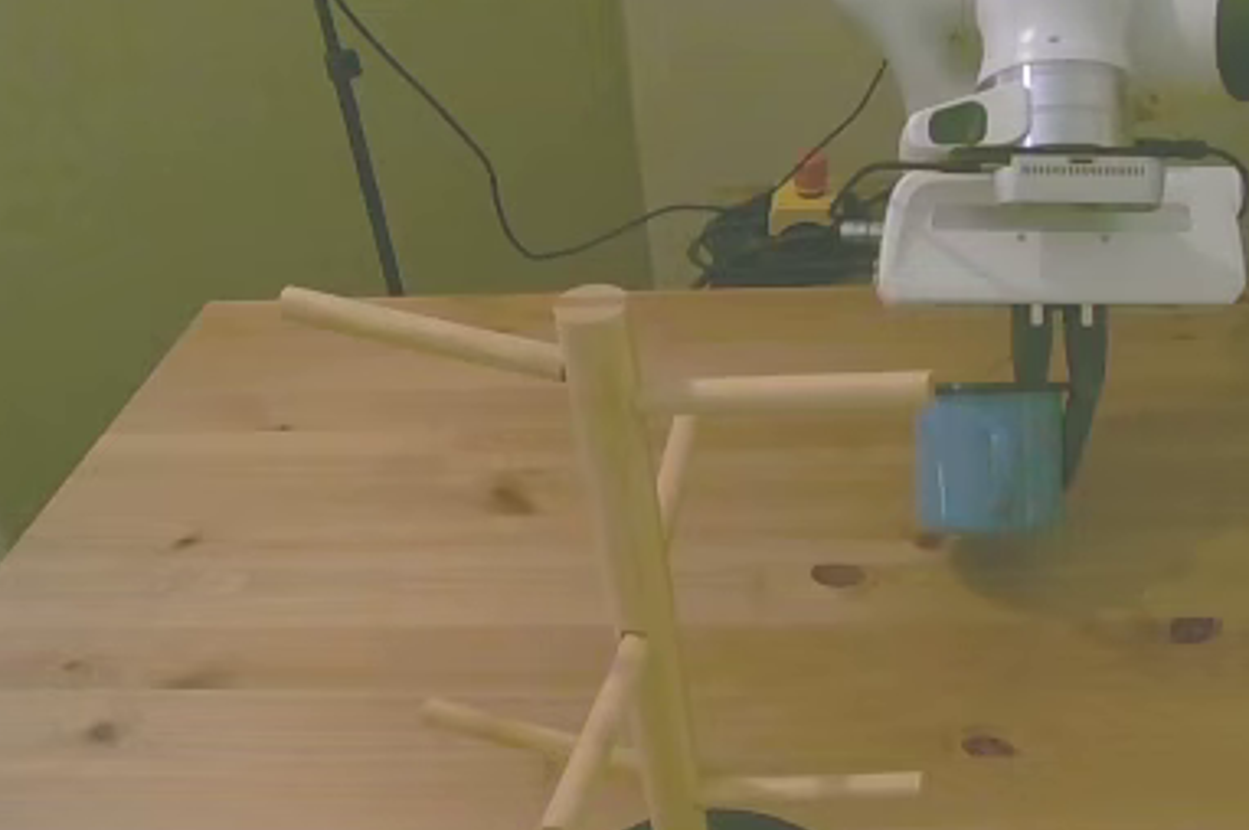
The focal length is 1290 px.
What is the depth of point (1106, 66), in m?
0.679
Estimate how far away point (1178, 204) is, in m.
0.694
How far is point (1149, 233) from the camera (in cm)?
69.0
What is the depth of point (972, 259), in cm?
69.0
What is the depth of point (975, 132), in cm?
68.2
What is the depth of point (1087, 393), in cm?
68.7
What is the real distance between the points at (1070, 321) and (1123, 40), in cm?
15.4
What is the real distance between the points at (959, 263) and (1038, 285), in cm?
4.4
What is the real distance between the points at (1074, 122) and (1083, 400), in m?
0.146
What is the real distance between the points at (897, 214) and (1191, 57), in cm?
21.6
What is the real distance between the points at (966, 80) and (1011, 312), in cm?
16.3
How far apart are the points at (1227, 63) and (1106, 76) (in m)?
0.119
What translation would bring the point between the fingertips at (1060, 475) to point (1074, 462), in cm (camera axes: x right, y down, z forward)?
0.5, -0.8, -1.0
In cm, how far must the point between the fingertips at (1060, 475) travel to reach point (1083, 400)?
4.3
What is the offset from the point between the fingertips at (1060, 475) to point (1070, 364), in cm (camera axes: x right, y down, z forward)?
0.4, -6.0, -0.4
